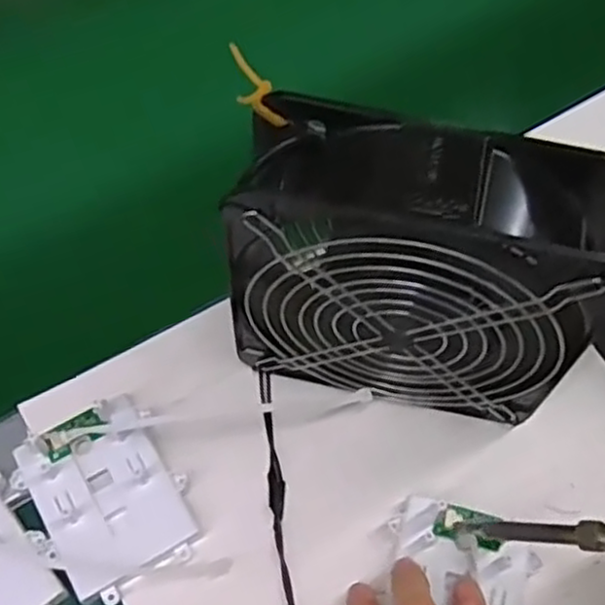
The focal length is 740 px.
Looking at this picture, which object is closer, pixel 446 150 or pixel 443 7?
pixel 446 150

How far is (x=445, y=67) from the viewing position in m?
1.106

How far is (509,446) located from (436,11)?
0.857 metres

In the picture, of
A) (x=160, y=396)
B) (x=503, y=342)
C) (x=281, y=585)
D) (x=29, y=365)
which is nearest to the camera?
(x=503, y=342)

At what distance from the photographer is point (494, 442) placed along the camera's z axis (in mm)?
372

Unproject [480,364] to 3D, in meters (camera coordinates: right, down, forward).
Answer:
(0.078, 0.027, 0.320)

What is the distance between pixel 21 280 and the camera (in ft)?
2.311

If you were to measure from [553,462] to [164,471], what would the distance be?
0.193m

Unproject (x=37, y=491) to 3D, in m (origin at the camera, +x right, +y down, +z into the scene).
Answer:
(-0.123, 0.088, 0.345)

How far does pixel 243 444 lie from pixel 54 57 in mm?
531

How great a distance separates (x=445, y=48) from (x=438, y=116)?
0.325 ft

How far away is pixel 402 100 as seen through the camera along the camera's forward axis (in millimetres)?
1134

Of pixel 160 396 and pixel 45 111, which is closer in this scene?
pixel 160 396

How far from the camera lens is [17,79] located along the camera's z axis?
28.11 inches

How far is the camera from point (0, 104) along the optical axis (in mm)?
703

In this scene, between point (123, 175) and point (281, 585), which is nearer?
point (281, 585)

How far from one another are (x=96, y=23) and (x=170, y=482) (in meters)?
0.578

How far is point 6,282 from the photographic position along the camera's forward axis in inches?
27.32

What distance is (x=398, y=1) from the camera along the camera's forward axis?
1.069 m

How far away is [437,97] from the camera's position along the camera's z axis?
3.701 feet

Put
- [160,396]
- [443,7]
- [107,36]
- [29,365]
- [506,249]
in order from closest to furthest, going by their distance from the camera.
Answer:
[506,249] < [160,396] < [29,365] < [107,36] < [443,7]

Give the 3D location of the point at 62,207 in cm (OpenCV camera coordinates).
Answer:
(-23.8, -9.4, 74.4)

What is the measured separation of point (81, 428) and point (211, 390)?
2.62 inches
